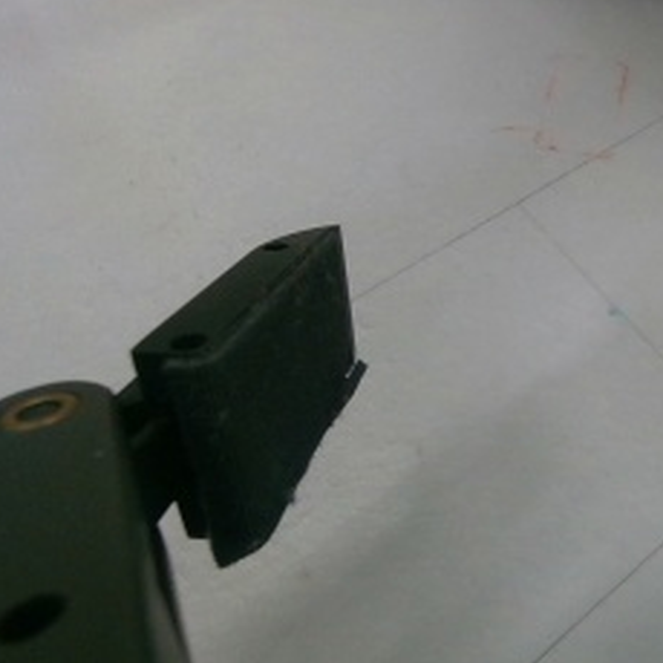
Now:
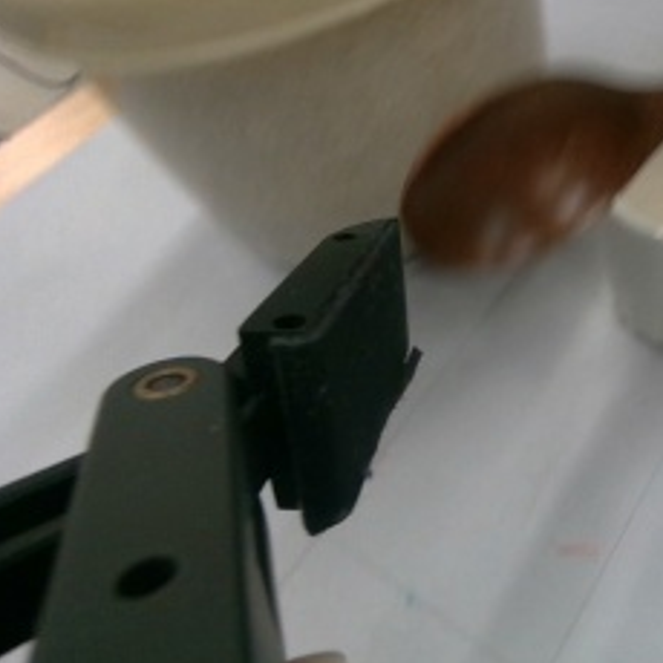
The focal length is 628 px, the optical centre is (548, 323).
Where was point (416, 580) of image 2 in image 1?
[623, 294]
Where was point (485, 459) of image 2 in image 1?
out of view
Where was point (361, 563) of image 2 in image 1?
[558, 253]
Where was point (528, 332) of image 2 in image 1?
out of view
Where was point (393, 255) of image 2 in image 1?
on the gripper
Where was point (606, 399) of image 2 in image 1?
out of view
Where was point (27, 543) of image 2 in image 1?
on the gripper
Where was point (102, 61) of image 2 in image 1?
out of view
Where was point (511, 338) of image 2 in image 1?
out of view
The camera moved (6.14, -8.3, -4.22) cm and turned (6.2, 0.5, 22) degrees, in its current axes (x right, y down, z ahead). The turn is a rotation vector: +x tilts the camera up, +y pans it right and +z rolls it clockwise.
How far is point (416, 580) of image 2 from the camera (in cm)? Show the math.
In image 1: (623, 294)
Lens distortion: small
Without the rotation = (623, 294) rotated by (-6.2, -0.5, -22) degrees = (614, 335)
Shift in y = 335 − 580 = -245 px
Pixels from centre = 335 − 323 = 12 px
Depth = (focal length × move down − pixels from centre × move ahead) ÷ shift = (628 × (-8.3) − 12 × (-4.22)) ÷ (-245) = (-5212.4 − (-50.64)) ÷ (-245) = -5161.76 ÷ (-245) = 21.1 cm
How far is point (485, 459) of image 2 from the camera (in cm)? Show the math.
In image 1: out of view, so can't triangulate
Depth by eye ≈ 22.9 cm
